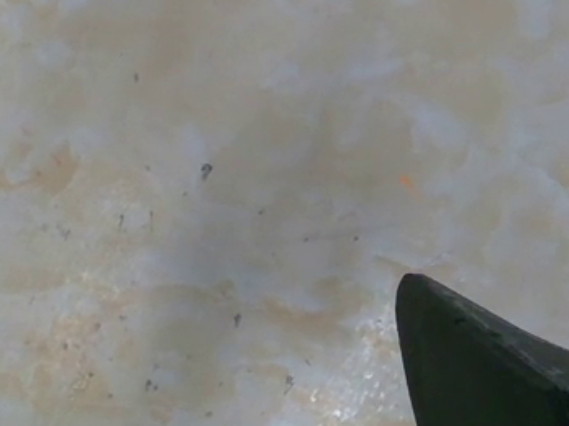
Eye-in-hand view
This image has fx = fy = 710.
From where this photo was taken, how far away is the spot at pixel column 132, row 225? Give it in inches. 10in, roughly.
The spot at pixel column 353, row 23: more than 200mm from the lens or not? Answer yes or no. Yes.
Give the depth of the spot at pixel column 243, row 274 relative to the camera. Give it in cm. About 27cm from the camera.
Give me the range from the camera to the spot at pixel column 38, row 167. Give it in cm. Around 26cm.
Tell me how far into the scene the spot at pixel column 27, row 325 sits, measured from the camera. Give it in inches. Its depth is about 10in.
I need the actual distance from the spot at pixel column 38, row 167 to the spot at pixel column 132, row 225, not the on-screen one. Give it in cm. About 4cm apart.
